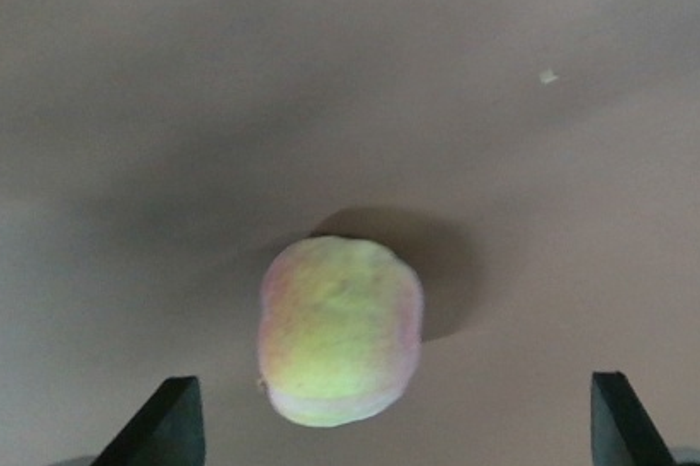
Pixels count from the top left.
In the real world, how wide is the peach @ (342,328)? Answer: around 7.0 cm
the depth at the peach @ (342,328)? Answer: around 26.8 cm
